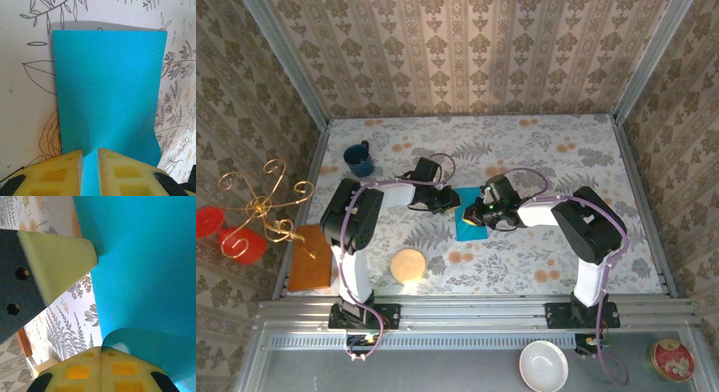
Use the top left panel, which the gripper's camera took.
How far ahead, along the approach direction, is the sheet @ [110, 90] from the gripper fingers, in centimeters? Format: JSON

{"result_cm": 1.7}

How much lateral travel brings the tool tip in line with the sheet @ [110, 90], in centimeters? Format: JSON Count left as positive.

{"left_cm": -1.2}

